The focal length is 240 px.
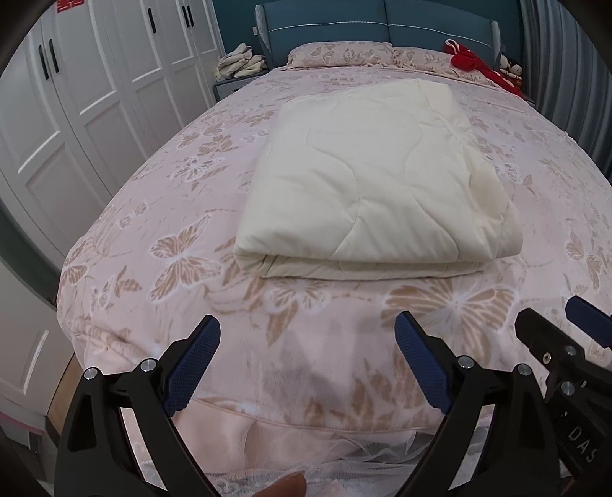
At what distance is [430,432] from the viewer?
12.5 centimetres

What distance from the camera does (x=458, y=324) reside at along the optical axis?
0.17 meters

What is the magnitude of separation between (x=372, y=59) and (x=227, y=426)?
160.8 centimetres

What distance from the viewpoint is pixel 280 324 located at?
7.74 inches

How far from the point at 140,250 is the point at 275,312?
23.0 centimetres

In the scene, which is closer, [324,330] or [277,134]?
[324,330]

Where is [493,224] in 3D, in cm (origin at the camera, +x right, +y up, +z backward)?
(14.3, 1.8, -13.7)

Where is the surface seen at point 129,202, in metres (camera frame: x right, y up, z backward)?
(-0.366, 0.095, -0.384)

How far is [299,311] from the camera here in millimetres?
203

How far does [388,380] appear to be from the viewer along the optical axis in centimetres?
15.8

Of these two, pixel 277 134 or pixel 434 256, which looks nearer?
pixel 434 256

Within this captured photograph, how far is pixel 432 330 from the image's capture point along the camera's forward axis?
6.80 inches

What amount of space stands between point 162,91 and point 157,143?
36.4 centimetres

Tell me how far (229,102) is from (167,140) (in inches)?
28.89

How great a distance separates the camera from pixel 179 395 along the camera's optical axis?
0.06 metres

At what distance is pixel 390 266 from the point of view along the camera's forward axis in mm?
192

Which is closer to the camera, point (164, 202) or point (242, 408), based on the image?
point (242, 408)
